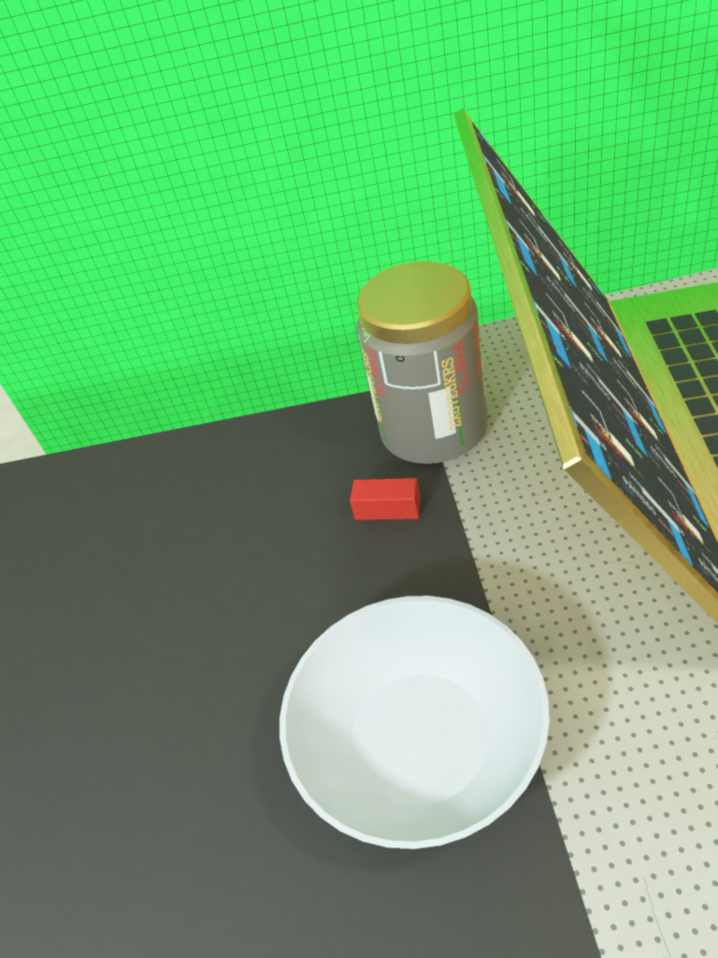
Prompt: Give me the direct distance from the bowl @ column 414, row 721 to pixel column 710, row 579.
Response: The Euclidean distance from the bowl @ column 414, row 721 to pixel column 710, row 579 measures 17.5 cm.

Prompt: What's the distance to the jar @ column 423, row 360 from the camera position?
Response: The jar @ column 423, row 360 lies at roughly 51.6 cm from the camera.

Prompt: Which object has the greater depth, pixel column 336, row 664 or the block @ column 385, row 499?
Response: Of pixel column 336, row 664 and the block @ column 385, row 499, the one sitting further away is the block @ column 385, row 499.

